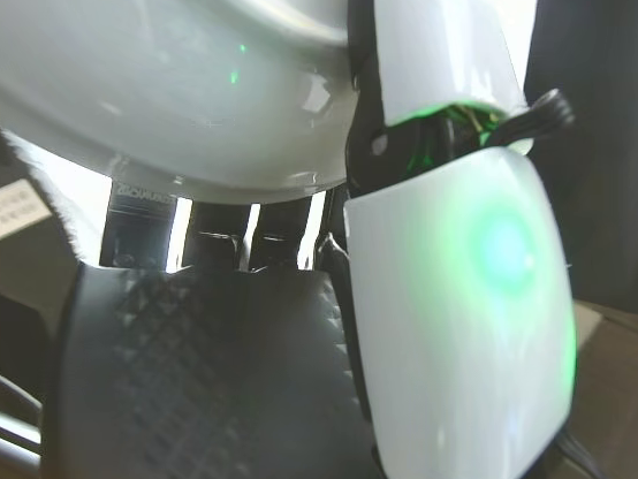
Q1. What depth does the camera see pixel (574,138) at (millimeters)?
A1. Looks like 781 mm.

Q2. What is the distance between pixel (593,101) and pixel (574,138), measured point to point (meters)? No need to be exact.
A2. 0.08 m or so.

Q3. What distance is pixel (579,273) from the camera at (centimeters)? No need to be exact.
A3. Looks like 94 cm.

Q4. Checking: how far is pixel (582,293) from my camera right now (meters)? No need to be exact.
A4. Somewhere near 0.97 m.

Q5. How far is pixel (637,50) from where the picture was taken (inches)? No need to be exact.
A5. The depth is 26 in.

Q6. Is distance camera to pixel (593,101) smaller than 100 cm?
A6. yes

